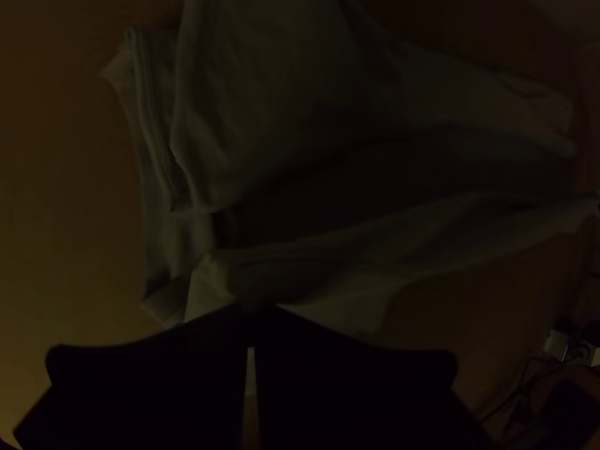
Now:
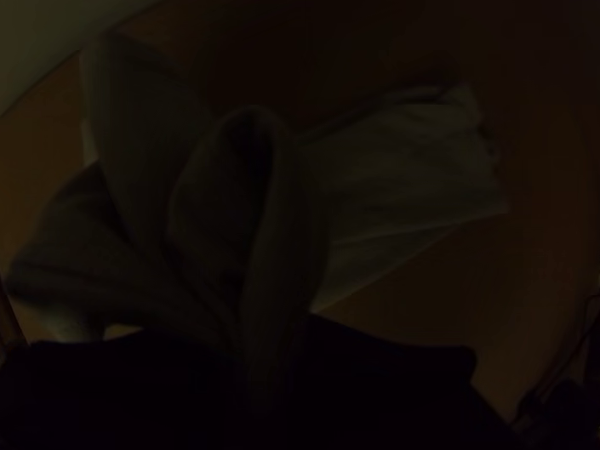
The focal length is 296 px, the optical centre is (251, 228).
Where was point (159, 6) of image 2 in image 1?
out of view
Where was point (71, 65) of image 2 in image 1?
out of view
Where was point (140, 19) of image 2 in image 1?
out of view
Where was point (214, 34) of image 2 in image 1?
out of view
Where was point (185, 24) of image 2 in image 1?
out of view
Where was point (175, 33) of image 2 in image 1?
out of view
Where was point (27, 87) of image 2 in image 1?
out of view
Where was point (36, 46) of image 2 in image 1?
out of view
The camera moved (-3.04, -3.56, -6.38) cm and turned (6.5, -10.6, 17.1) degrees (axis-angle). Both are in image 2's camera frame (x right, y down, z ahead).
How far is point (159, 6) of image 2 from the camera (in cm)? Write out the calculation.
Same point in image 1: out of view, so can't triangulate
Depth ≈ 29.1 cm
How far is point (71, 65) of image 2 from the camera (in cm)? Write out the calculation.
Same point in image 1: out of view, so can't triangulate
Depth ≈ 29.7 cm
